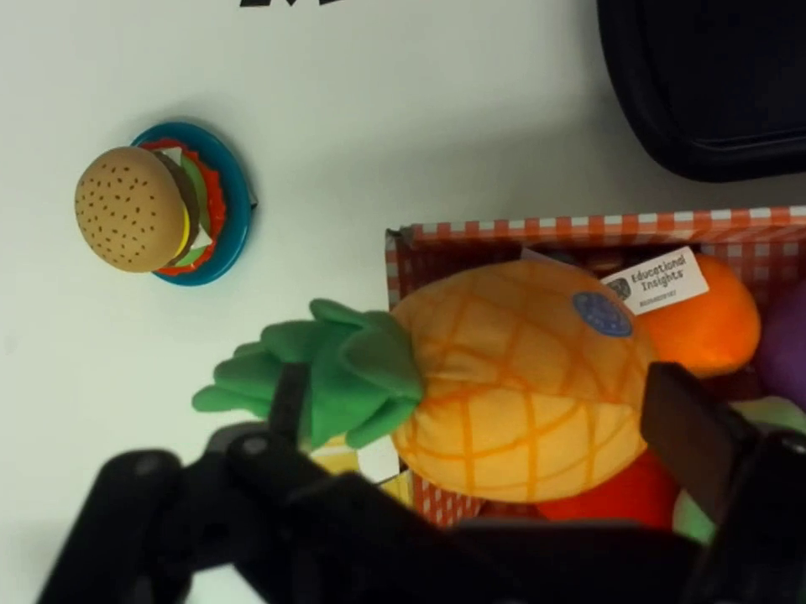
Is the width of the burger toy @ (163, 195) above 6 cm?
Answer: Yes.
